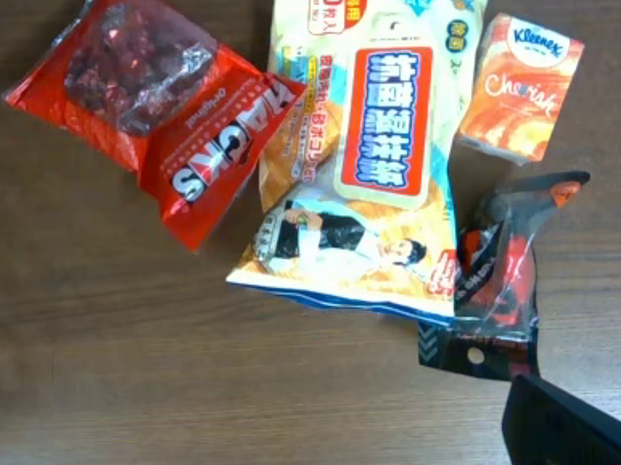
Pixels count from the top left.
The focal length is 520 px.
Should a hand pushing the yellow wipes pack toward the gripper rest on its right side, camera's view? -> yes
Drawing a vertical line through the dark red-and-black packet seen at x=485, y=346, how many of the yellow wipes pack and the dark red-and-black packet seen at x=485, y=346 lie strictly to its left in the picture: one or none? -> one
